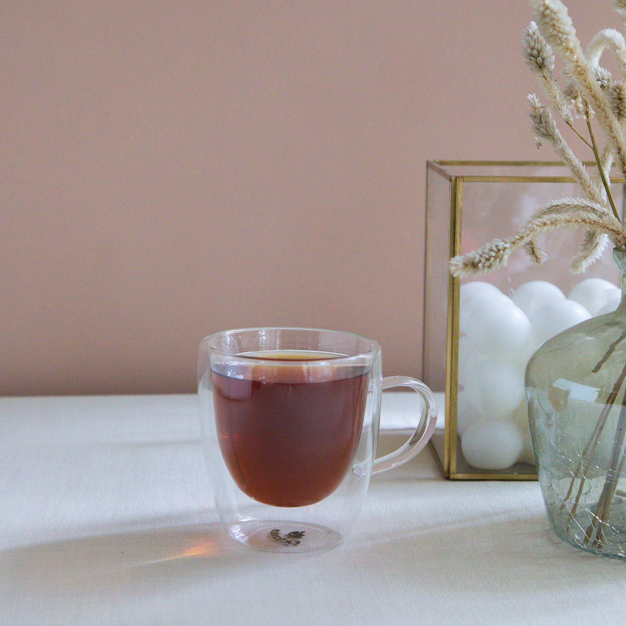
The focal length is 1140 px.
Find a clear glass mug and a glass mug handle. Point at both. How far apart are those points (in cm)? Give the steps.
Clear glass mug: pixel (295, 431), depth ≈ 50.8 cm
Glass mug handle: pixel (420, 429), depth ≈ 54.9 cm
Offset across the image ≈ 6.0 cm
Depth offset = 54.9 - 50.8 = 4.1 cm
Total distance = √(offset across the image² + depth offset²) = √(6.0² + 4.1²) = 7.3 cm
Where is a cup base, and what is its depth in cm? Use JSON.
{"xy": [285, 536], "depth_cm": 52.5}
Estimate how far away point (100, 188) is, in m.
0.771
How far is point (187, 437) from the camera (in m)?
0.666
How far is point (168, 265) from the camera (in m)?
0.786
